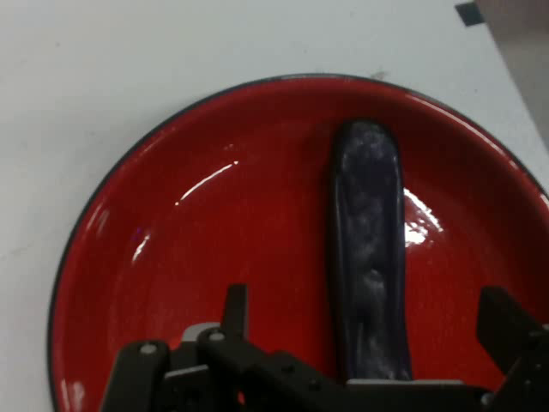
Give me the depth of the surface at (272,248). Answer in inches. ~11.2 in
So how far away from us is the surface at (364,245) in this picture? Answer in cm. ~26.0 cm
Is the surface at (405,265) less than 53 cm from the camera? Yes
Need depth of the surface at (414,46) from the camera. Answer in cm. ~32.0 cm
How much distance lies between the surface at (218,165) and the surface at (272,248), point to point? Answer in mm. ~56 mm
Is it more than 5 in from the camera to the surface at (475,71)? Yes
